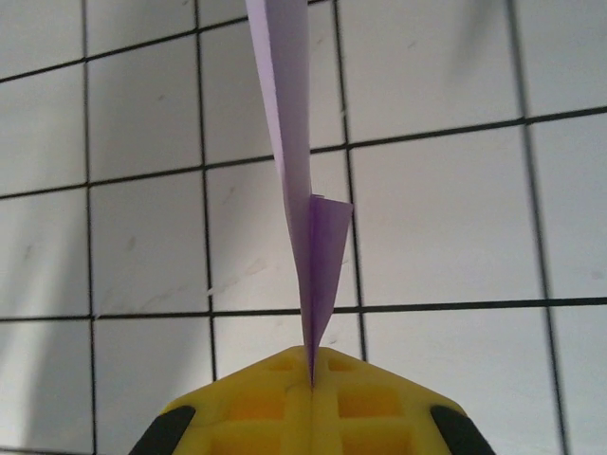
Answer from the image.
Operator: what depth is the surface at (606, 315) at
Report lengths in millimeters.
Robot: 191 millimeters
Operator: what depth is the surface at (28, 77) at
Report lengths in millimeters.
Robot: 309 millimeters
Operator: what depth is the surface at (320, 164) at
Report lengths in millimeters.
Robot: 237 millimeters
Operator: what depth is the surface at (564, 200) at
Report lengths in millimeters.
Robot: 199 millimeters
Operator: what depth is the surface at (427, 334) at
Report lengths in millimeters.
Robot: 214 millimeters
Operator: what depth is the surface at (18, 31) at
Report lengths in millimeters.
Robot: 315 millimeters
